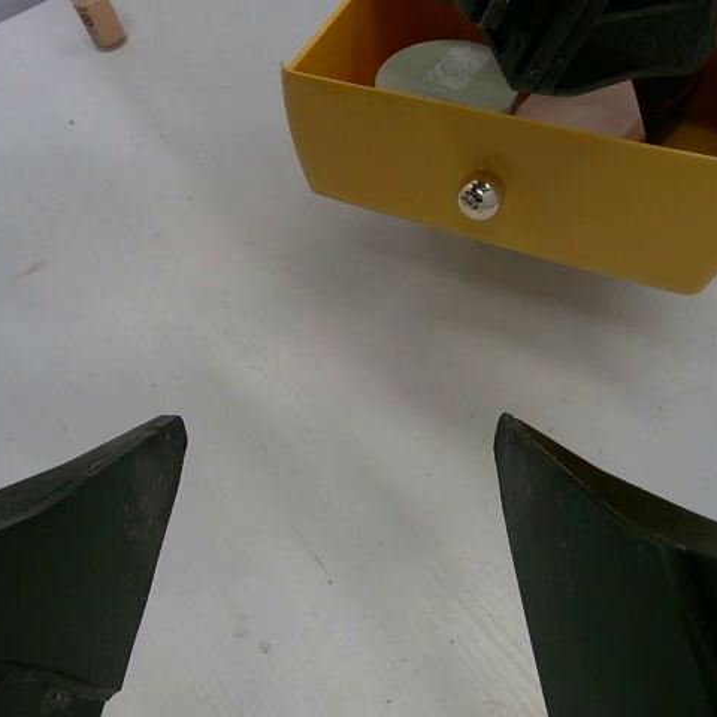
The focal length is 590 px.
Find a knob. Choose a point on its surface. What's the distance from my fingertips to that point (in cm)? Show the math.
Where the fingertips would meet: pixel (338, 432), depth ≈ 14.9 cm
Knob: pixel (480, 194), depth ≈ 27.3 cm
Ahead = object depth - fingertip depth = 27.3 - 14.9 = 12.4 cm
Right of the fingertips ≈ 6.1 cm
Down from the fingertips ≈ -9.7 cm
Distance = √(ahead² + right² + down²) = √(12.4² + 6.1² + (-9.7)²) = 16.9 cm
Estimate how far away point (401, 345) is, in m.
0.400
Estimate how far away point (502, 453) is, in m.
0.146
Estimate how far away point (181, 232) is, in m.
0.479
